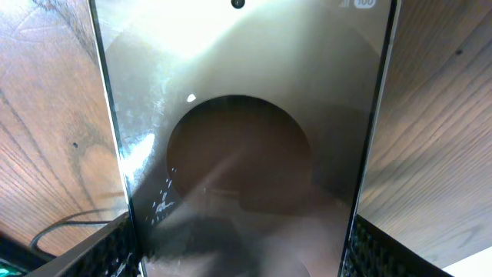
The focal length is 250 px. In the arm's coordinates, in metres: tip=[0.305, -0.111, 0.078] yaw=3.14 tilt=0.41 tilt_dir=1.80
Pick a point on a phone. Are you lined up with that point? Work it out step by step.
Phone: pixel (243, 79)
Where the gripper would land: (245, 227)
Error right in the image ≈ 0.002 m
Error up in the image ≈ 0.050 m
Image right, in the arm's axes = (cos(yaw), sin(yaw)) = (cos(3.14), sin(3.14)) = (-1.000, 0.002)
Image up, in the arm's axes = (-sin(yaw), cos(yaw)) = (-0.002, -1.000)
Move = error right × image right + error up × image up = 0.002 × (-1.000, 0.002) + 0.050 × (-0.002, -1.000) = (-0.002, -0.050) m
New position = tip + move = (0.305, -0.111) + (-0.002, -0.050) = (0.303, -0.161) m
Length of the move = √((-0.002)² + (-0.050)²) = 0.050 m
Lined up (within 0.02 m)? 0.050 ≥ 0.02, so no
